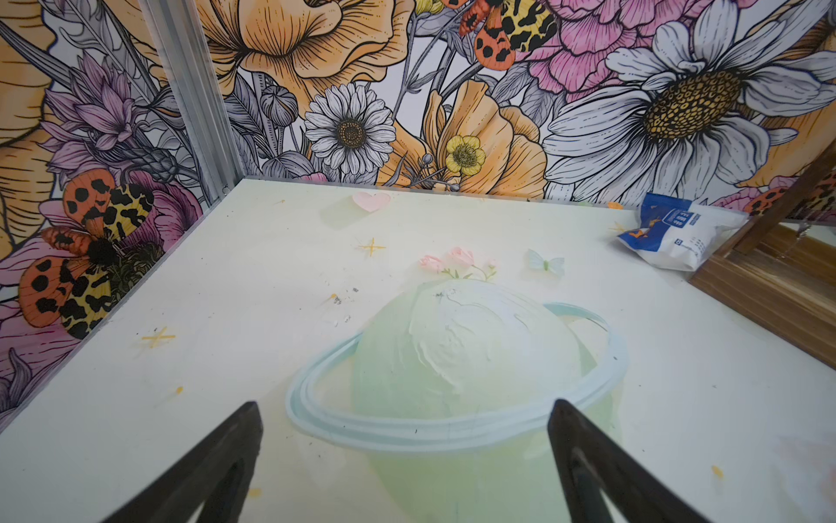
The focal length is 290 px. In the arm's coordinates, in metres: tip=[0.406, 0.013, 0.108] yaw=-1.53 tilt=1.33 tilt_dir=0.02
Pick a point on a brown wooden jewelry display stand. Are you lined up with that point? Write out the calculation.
Brown wooden jewelry display stand: at (756, 286)
Going straight down, the gripper lands at: (396, 502)
Offset right in the picture ≈ 0.330 m
Offset up in the picture ≈ 0.149 m
Picture right, in the arm's axes = (cos(yaw), sin(yaw)) = (cos(-1.53), sin(-1.53)) = (0.041, -0.999)
Picture up, in the arm's axes = (-sin(yaw), cos(yaw)) = (0.999, 0.041)
Move = offset right × picture right + offset up × picture up = 0.330 × (0.041, -0.999) + 0.149 × (0.999, 0.041) = (0.162, -0.324) m
Goal = tip + move = (0.406, 0.013) + (0.162, -0.324) = (0.568, -0.311) m
Distance to move = √(0.162² + (-0.324)²) = 0.362 m
Lined up (within 0.02 m)? 0.362 ≥ 0.02, so no
